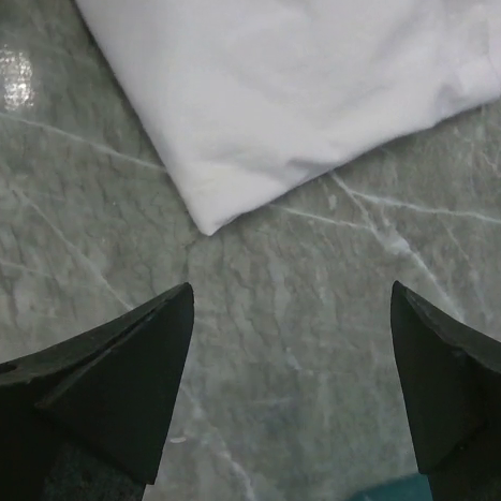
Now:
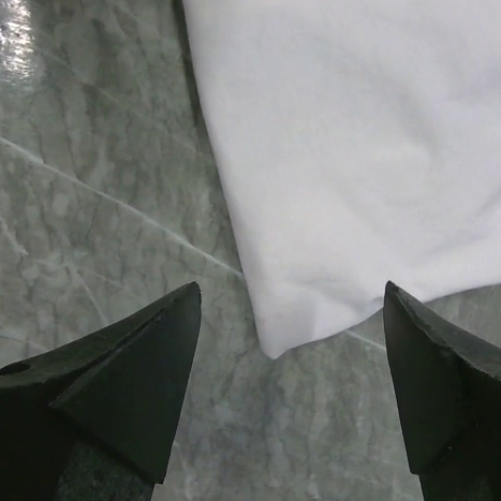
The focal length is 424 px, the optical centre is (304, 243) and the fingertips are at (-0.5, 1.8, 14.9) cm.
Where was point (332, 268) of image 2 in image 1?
[238, 139]
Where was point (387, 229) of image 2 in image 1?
[286, 95]
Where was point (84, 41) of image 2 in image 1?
out of view
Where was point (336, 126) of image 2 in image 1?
[208, 6]
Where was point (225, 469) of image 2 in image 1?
[203, 351]
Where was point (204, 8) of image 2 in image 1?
out of view
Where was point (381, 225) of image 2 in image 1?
[279, 93]
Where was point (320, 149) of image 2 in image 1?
[199, 32]
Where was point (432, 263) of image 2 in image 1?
[343, 122]
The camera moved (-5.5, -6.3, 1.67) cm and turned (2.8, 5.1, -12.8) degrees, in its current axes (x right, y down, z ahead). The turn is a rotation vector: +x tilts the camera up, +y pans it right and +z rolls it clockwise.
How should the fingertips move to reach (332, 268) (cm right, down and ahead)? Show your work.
Match in image 1: (238, 139)
Lens distortion: small
Without the rotation = (238, 139) rotated by (-2.8, -5.1, 12.8) degrees = (223, 143)
Disparity in y = 143 - 268 = -125 px
Pixels from centre = 143 - 243 = -100 px
Depth = (focal length * move down - pixels from centre * move ahead) / disparity = (424 * (-6.3) - (-100) * 1.67) / (-125) = (-2671.2 - (-167)) / (-125) = -2504.2 / (-125) = 20.0 cm
Right of the camera = (x - centre x) * depth / focal length = (332 - 304) * 20.0 / 424 = 1.3 cm
Down from the camera = (y - centre y) * depth / focal length = (268 - 243) * 20.0 / 424 = 1.2 cm
From the fingertips = (right, down, depth) - fingertips = (1.3, 1.2, 20.0) - (-0.5, 1.8, 14.9) = (1.8, -0.6, 5.1) cm
Is that point where the fingertips would close? no
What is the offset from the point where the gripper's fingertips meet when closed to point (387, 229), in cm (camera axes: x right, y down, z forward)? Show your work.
Match in image 1: (286, 95)
Lens distortion: small
Without the rotation = (286, 95) rotated by (-2.8, -5.1, 12.8) degrees = (280, 113)
Disparity in y = 113 - 229 = -116 px
Pixels from centre = 113 - 243 = -130 px
Depth = (focal length * move down - pixels from centre * move ahead) / disparity = (424 * (-6.3) - (-130) * 1.67) / (-116) = (-2671.2 - (-217.1)) / (-116) = -2454.1 / (-116) = 21.2 cm
Right of the camera = (x - centre x) * depth / focal length = (387 - 304) * 21.2 / 424 = 4.1 cm
Down from the camera = (y - centre y) * depth / focal length = (229 - 243) * 21.2 / 424 = -0.7 cm
From the fingertips = (right, down, depth) - fingertips = (4.1, -0.7, 21.2) - (-0.5, 1.8, 14.9) = (4.6, -2.5, 6.3) cm
Is that point where the fingertips would close? no
